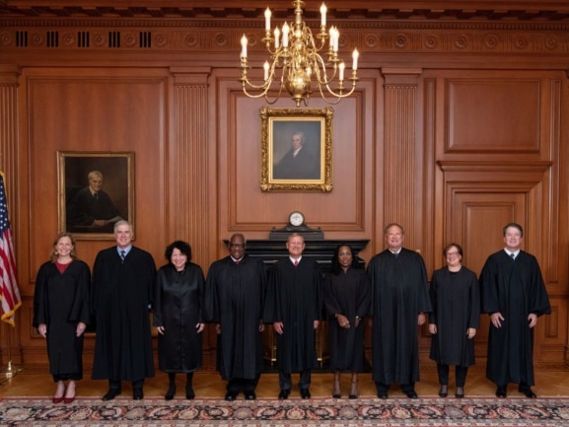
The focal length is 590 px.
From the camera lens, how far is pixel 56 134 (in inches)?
317

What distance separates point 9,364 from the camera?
7.55 m

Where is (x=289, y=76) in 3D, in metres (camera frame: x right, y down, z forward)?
(0.04, -1.02, 4.41)

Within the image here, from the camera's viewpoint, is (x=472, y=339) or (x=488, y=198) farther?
(x=488, y=198)

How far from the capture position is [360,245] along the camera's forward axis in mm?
7815

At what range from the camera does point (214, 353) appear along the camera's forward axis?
26.3 feet

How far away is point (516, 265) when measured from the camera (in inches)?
263

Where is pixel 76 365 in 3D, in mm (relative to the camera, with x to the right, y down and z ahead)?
(-2258, 1649, 6463)

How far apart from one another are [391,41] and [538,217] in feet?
10.3

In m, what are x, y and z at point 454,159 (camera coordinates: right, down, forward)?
(2.31, -0.74, 7.97)

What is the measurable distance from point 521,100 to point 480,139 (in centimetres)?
78

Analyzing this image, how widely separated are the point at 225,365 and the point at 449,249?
2.80 meters

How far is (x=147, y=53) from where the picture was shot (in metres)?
7.96

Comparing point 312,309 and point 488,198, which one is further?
point 488,198

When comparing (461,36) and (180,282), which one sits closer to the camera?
(180,282)

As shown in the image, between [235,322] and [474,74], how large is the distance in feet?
15.2

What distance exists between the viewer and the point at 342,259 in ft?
21.3

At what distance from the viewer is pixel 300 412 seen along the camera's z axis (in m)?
6.08

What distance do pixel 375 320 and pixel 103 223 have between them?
12.8ft

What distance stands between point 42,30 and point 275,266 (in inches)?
179

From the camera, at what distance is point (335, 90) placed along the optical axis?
26.0ft
